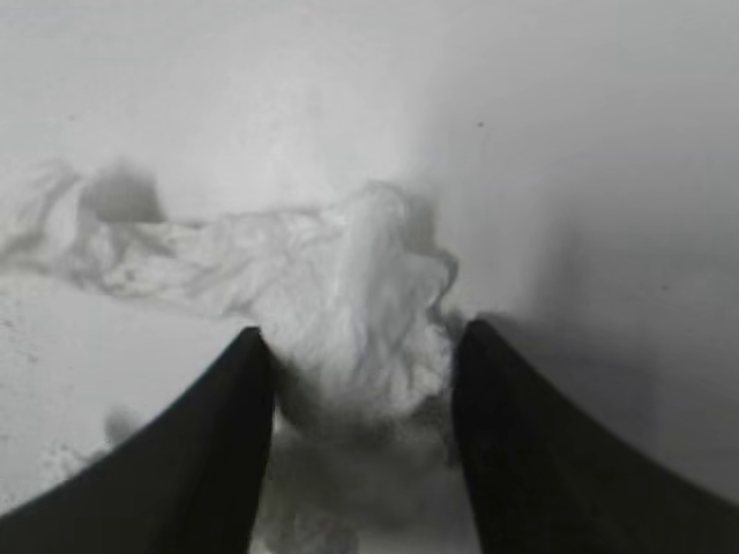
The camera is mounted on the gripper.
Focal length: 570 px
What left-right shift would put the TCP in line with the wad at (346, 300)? Left 4 mm.
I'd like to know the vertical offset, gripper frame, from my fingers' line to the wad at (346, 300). Up 21 mm.
